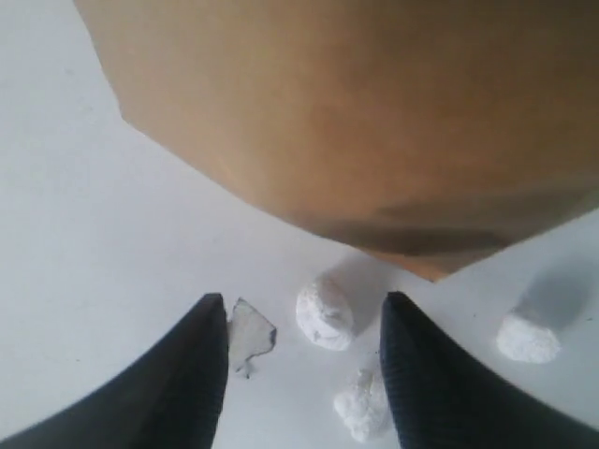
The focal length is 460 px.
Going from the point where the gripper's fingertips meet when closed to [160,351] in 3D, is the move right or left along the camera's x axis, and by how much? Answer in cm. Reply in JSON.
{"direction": "left", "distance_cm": 2.8}

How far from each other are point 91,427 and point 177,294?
113mm

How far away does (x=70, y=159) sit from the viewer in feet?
0.623

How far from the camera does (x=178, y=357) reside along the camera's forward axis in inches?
3.52

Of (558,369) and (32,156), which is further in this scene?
(32,156)

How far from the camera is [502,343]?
0.165m

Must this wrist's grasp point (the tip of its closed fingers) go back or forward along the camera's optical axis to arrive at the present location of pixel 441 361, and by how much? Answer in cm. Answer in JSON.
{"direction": "back", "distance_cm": 3.3}

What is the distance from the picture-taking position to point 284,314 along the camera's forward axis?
0.173 meters

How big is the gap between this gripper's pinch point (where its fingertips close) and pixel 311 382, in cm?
5.7

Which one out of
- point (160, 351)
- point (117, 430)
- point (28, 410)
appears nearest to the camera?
point (117, 430)

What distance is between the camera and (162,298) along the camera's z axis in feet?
0.573

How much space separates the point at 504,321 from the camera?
0.164 meters

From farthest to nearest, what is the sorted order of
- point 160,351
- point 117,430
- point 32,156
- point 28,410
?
point 32,156 > point 28,410 > point 160,351 > point 117,430

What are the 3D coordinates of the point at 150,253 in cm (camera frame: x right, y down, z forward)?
(-5.7, 1.9, 17.9)

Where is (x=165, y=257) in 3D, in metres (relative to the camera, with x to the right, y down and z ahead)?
(-0.052, 0.021, 0.179)

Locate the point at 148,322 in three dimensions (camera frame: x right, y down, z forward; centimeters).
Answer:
(-5.6, 4.4, 17.2)

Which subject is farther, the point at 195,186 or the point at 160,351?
the point at 195,186

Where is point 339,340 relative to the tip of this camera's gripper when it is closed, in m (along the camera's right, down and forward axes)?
(0.013, 0.018, 0.050)

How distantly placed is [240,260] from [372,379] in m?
0.065

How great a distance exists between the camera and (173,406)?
8.7 centimetres

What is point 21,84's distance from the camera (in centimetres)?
19.9

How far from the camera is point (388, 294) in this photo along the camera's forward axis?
17.4 cm

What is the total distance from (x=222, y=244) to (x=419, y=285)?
0.077 meters

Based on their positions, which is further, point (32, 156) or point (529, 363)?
point (32, 156)

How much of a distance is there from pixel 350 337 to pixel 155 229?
0.086 metres

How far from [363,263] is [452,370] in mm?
96

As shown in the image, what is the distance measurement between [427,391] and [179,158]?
0.431 ft
